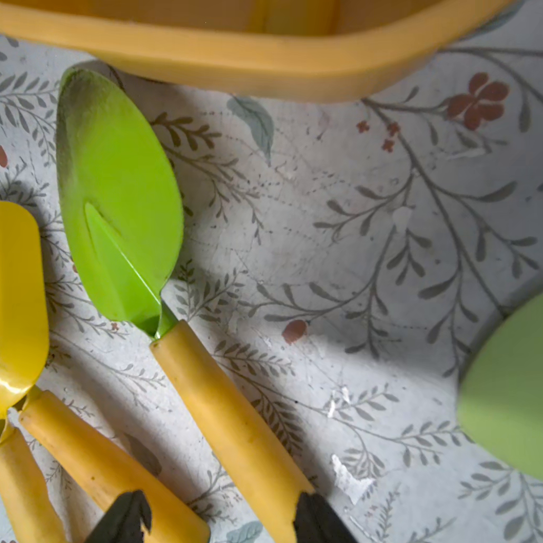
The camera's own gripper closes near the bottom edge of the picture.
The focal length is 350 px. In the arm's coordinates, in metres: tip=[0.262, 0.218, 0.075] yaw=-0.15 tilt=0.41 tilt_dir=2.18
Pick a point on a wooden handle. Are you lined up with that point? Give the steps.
Wooden handle: at (268, 479)
Where the gripper would land: (258, 430)
Offset right in the picture ≈ 0.006 m
Offset up in the picture ≈ -0.016 m
Picture right, in the arm's axes = (cos(yaw), sin(yaw)) = (cos(-0.15), sin(-0.15)) = (0.989, -0.149)
Picture up, in the arm's axes = (-sin(yaw), cos(yaw)) = (0.149, 0.989)
Move = offset right · picture right + offset up · picture up = 0.006 · (0.989, -0.149) + (-0.016) · (0.149, 0.989) = (0.004, -0.017) m
Target = tip + move = (0.262, 0.218) + (0.004, -0.017) = (0.266, 0.201) m
Length of the move = √(0.004² + (-0.017)²) = 0.017 m
Lined up (within 0.02 m)? 0.017 < 0.02, so yes
